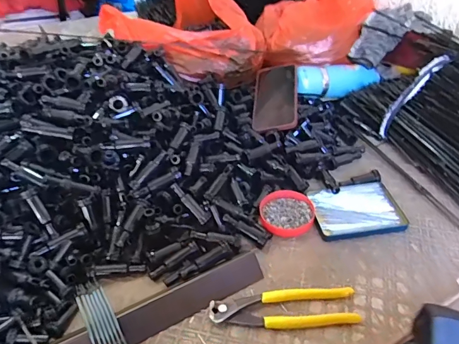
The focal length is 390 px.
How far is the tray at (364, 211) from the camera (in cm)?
57.0
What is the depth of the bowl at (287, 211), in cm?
55.6
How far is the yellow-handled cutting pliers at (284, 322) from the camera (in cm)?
44.0
